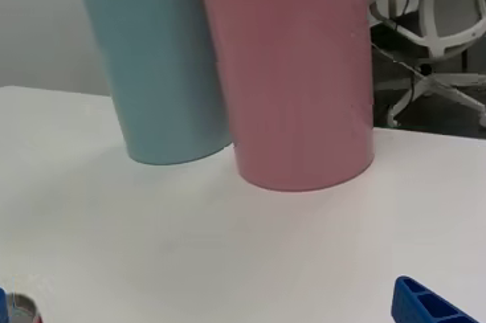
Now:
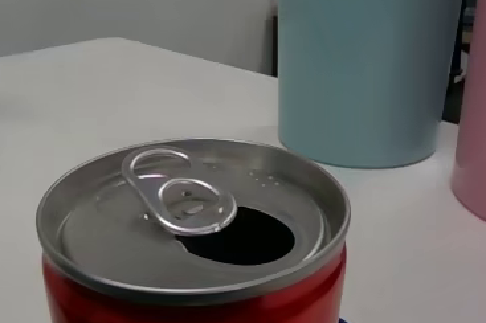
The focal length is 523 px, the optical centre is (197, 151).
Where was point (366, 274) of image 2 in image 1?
[168, 234]
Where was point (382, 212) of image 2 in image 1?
[189, 191]
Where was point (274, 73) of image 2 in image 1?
hidden
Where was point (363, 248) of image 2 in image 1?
[171, 217]
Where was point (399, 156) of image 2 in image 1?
[206, 148]
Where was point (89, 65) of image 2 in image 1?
out of view
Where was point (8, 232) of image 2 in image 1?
out of view
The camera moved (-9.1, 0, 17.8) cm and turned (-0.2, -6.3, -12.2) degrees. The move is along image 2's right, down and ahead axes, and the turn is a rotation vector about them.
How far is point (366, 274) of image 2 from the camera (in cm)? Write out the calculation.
Match in image 1: (168, 234)
Lens distortion: small
Without the rotation = (168, 234) rotated by (0.2, 6.3, 12.2) degrees = (208, 230)
Shift in x = 208 − 366 = -158 px
Pixels from centre = 208 − 197 = 11 px
Depth = (focal length × move right − pixels from centre × move ahead) ÷ shift = (523 × (-9.1) − 11 × 17.8) ÷ (-158) = (-4759.3 − 195.8) ÷ (-158) = -4955.1 ÷ (-158) = 31.4 cm
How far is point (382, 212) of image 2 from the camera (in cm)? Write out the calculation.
Match in image 1: (189, 191)
Lens distortion: small
Without the rotation = (189, 191) rotated by (0.2, 6.3, 12.2) degrees = (238, 193)
Shift in x = 238 − 382 = -144 px
Pixels from centre = 238 − 197 = 41 px
Depth = (focal length × move right − pixels from centre × move ahead) ÷ shift = (523 × (-9.1) − 41 × 17.8) ÷ (-144) = (-4759.3 − 729.8) ÷ (-144) = -5489.1 ÷ (-144) = 38.1 cm
